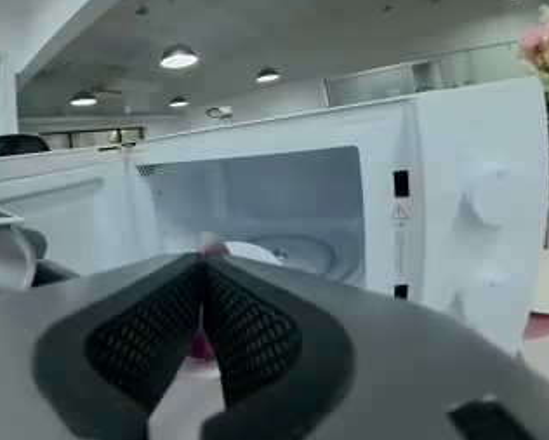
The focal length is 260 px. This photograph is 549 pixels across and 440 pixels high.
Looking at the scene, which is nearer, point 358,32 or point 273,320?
point 273,320

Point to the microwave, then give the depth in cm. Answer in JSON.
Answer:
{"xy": [343, 192], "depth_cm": 49.8}

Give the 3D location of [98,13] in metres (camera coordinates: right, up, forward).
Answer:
(-1.286, 1.480, 1.230)

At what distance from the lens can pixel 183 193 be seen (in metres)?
0.455

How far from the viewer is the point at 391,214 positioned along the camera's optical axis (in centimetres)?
23.2

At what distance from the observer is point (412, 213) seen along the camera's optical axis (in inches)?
8.68

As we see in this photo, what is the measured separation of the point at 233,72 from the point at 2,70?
14.094 feet

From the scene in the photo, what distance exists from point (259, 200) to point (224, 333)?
18.56 inches

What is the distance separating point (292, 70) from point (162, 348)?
551.2cm

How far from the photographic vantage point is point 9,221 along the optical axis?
0.105 metres

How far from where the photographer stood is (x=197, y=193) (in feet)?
1.629

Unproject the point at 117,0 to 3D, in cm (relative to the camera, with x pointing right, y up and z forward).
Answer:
(-106.6, 148.6, 116.5)

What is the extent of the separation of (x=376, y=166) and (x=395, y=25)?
548.7 centimetres

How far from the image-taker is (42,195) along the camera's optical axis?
211mm

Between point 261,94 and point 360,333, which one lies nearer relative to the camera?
point 360,333

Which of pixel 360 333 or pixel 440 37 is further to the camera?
pixel 440 37

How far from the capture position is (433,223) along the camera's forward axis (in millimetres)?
193

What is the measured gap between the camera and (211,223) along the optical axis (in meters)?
0.539
